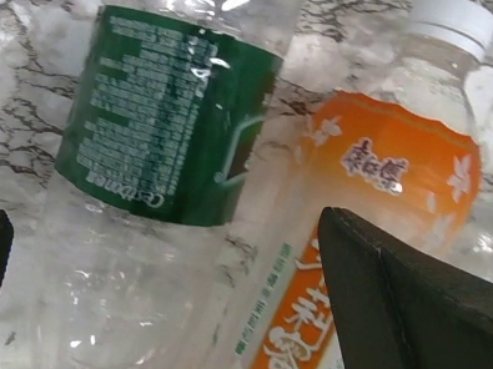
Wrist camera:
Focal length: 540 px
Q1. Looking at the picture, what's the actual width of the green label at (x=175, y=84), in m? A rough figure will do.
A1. About 0.05 m across.

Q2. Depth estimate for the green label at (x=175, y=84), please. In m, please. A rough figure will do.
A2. The depth is 0.15 m.

